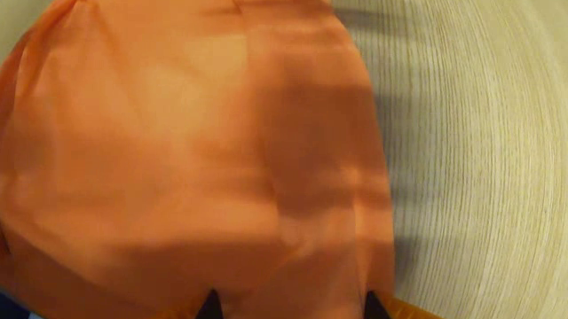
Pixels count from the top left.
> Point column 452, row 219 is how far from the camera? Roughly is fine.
13 centimeters
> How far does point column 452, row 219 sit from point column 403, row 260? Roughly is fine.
4 centimeters
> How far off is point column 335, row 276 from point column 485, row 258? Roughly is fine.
10 centimeters
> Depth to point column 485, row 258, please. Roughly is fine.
13 centimeters
